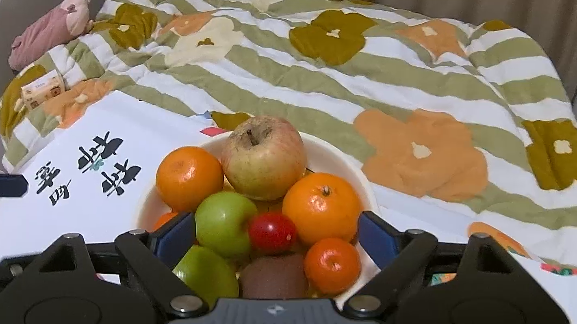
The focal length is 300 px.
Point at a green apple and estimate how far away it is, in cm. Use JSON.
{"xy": [223, 215], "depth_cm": 20.4}
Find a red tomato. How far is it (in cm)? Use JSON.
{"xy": [272, 232], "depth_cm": 19.3}
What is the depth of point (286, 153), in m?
0.231
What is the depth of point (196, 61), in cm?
83.9
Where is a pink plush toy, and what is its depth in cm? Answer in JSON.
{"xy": [67, 21], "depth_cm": 85.8}
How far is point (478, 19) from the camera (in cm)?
88.2
